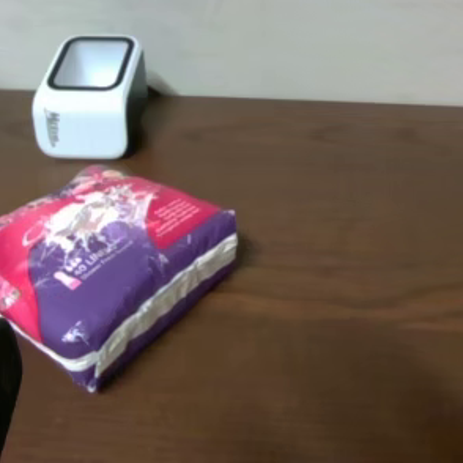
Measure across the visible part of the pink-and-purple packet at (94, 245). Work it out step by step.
Physical size: about 10.9 cm
Edge pixels: (51, 196), (165, 326)
Size in pixels = sqrt((165 - 51)^2 + (326 - 196)^2) = 173 px
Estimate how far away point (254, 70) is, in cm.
59.4
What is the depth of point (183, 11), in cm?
56.5
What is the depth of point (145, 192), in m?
0.324
